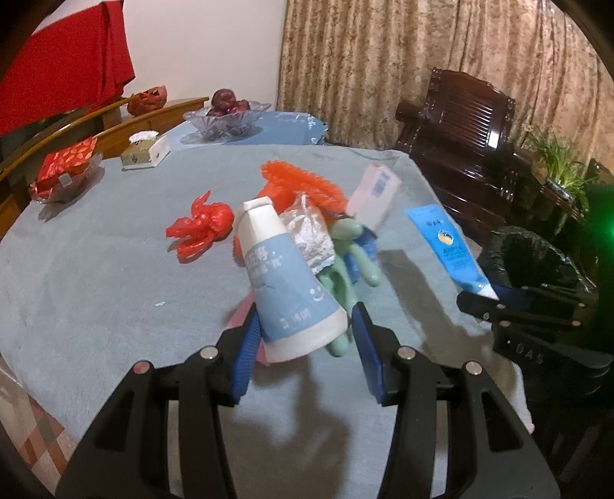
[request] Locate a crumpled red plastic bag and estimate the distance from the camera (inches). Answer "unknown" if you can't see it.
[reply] column 202, row 228, 10.1 inches
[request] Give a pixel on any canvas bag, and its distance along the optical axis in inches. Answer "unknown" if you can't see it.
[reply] unknown
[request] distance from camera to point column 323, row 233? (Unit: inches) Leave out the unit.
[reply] 6.5
